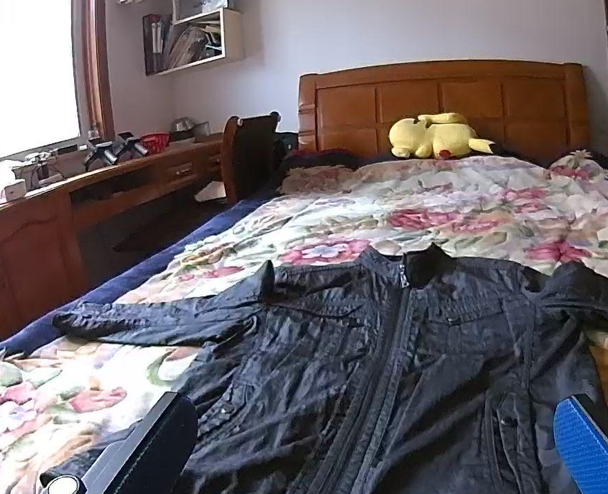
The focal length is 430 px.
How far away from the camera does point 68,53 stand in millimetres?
1681

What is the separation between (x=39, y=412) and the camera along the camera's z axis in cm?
46.4

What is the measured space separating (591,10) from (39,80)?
260.4cm

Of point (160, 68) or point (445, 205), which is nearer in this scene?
point (445, 205)

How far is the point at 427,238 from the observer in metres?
0.99

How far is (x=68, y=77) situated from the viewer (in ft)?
5.63

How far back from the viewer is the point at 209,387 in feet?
1.64

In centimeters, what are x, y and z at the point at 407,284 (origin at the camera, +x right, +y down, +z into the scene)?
(17.4, 6.2, 70.9)

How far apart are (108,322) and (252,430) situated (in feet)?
1.53

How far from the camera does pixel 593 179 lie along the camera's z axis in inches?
52.87

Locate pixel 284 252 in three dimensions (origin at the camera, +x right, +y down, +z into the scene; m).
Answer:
(-0.046, 0.014, 1.009)

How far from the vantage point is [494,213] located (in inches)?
44.01

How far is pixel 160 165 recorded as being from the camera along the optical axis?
1823 millimetres

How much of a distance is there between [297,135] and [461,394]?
1938 mm

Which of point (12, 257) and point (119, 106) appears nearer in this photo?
point (12, 257)

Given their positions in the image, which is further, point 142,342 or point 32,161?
point 32,161

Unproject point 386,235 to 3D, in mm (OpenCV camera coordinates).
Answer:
(201, -29, 1043)

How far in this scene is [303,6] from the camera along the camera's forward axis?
6.635 ft

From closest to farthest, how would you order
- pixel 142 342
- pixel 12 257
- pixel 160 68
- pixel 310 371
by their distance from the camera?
pixel 310 371
pixel 142 342
pixel 12 257
pixel 160 68

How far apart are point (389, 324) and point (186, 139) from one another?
2043mm

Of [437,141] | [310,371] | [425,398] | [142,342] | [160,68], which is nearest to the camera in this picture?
[425,398]

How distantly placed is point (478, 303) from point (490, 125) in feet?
4.96

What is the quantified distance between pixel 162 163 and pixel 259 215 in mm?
727
